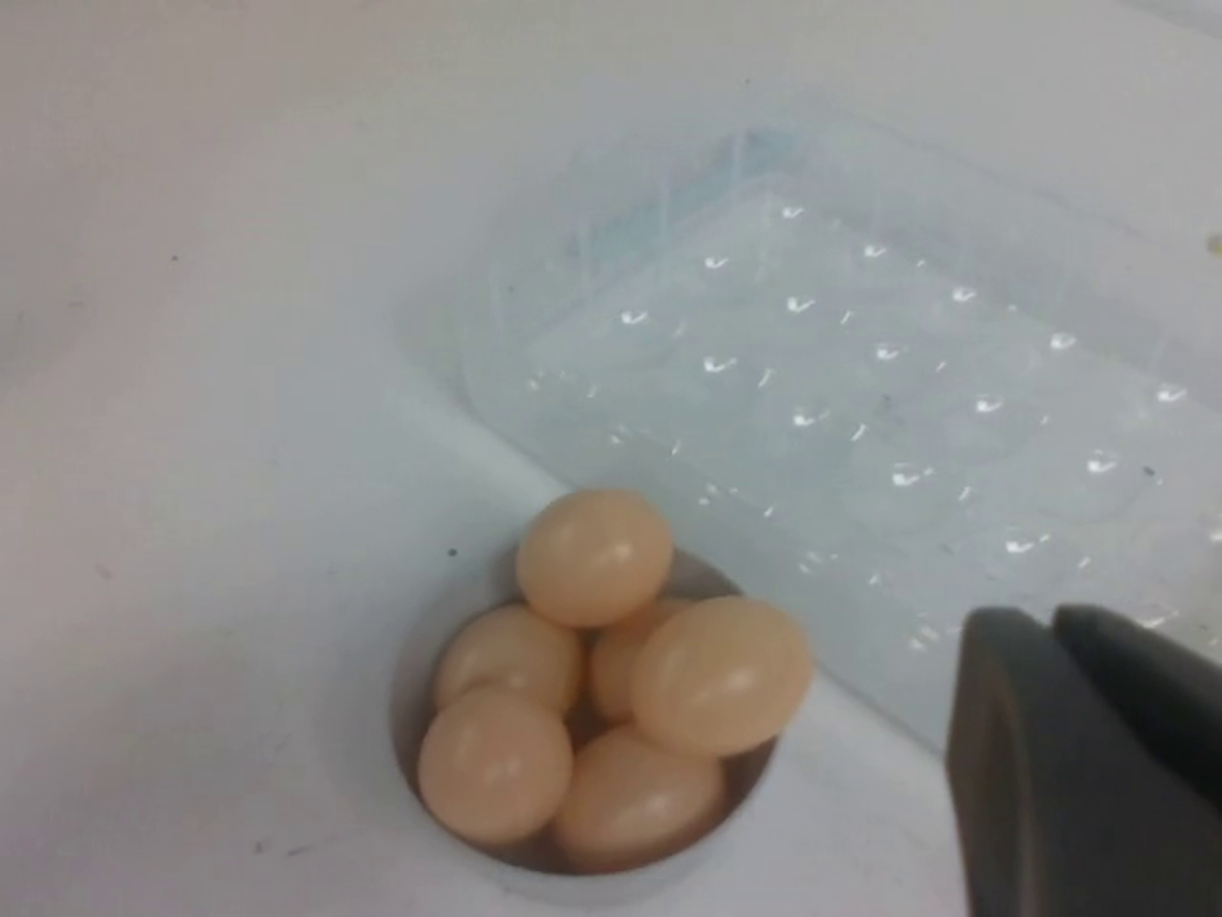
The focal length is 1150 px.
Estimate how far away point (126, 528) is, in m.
0.463
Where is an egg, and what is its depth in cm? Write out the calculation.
Position in the image: (596, 554)
Edges: (521, 588), (667, 525)
Size in pixels = √((667 − 521)² + (588 − 525)²) = 159 px
True size ≈ 4.9 cm
Depth = focal length × true size ÷ size in pixels = 1150 × 4.9 ÷ 159 = 35.4 cm
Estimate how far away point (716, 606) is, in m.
0.332
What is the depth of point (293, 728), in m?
0.393
